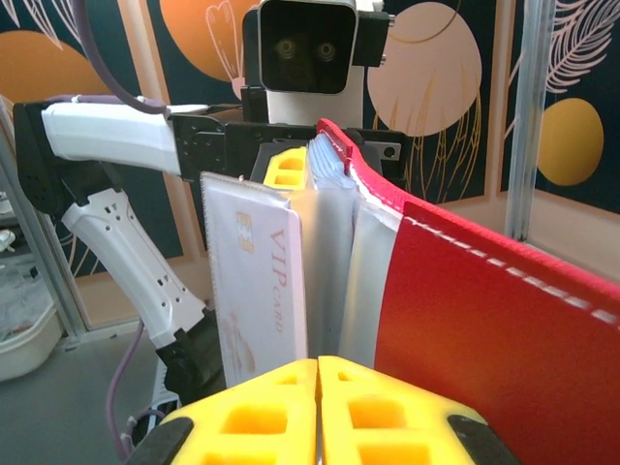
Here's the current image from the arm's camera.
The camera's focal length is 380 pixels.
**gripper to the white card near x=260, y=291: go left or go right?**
Left.

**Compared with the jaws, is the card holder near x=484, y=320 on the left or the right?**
Right.

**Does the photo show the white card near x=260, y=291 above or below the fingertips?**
Above.

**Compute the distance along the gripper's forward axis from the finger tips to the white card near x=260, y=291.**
20 mm.

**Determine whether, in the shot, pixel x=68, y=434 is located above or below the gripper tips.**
Below.

